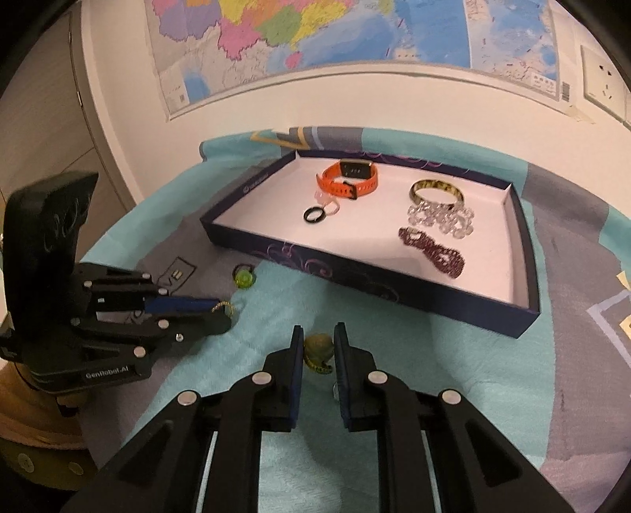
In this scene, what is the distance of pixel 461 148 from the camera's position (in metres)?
0.259

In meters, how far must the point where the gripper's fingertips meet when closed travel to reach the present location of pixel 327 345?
0.010

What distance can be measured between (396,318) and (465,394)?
0.069m

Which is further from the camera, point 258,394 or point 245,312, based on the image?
point 245,312

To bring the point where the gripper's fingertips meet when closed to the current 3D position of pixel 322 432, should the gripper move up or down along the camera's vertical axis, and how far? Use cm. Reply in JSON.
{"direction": "down", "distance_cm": 4.9}

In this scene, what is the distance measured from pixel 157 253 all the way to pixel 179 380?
182 mm

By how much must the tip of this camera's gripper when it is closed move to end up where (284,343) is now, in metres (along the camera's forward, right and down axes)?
(0.024, -0.023, 0.010)

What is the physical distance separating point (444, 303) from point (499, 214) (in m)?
0.163

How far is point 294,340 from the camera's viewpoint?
107mm

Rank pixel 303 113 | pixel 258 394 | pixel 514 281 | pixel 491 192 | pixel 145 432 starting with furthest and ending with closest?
pixel 303 113 → pixel 491 192 → pixel 514 281 → pixel 258 394 → pixel 145 432

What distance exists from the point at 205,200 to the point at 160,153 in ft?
2.183

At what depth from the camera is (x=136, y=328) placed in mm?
109

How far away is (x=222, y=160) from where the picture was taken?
0.481 meters

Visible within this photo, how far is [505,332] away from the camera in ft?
0.395

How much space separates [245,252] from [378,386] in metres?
0.178

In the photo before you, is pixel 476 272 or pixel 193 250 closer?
pixel 476 272

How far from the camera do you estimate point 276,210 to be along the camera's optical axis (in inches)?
10.34

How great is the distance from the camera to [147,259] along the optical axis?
24.9cm

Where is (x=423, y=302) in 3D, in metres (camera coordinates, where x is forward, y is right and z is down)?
(0.144, 0.068, 0.019)

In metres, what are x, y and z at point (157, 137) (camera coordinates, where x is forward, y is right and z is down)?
(0.637, -0.584, -0.496)

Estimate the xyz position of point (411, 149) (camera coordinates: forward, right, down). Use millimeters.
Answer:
(298, 137, -178)

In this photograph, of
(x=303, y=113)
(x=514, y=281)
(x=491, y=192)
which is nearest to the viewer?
(x=514, y=281)

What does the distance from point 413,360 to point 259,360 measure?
96 millimetres

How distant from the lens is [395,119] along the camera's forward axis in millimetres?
295

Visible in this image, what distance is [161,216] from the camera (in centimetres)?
32.6

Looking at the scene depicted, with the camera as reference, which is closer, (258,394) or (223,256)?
(258,394)

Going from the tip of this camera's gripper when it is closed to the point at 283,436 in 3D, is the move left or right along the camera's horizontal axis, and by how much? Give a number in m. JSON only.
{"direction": "left", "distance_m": 0.020}
